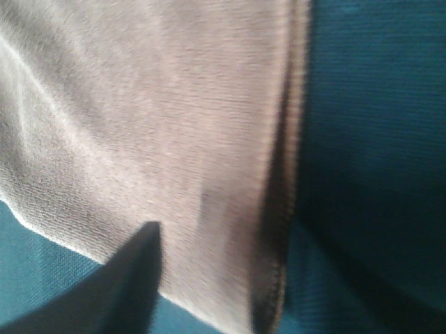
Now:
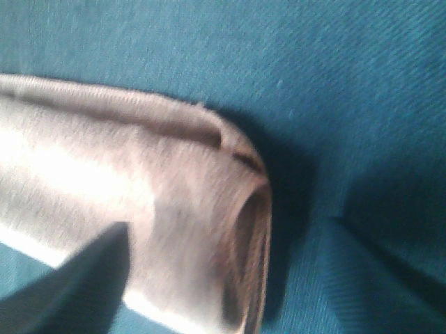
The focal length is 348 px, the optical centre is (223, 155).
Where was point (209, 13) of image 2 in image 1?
out of view
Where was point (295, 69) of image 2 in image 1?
out of view
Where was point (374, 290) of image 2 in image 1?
on the gripper
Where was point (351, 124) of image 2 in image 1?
out of view
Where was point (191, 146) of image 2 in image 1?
moved
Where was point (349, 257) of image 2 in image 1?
on the gripper
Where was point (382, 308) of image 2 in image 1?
on the gripper
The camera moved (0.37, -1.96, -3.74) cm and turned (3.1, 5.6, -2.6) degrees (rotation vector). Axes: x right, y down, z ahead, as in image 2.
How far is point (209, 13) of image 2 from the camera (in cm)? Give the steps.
Match in image 1: out of view, so can't triangulate
Estimated depth: about 13.8 cm
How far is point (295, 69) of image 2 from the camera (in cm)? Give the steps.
Match in image 1: out of view, so can't triangulate
Estimated depth: about 12.7 cm
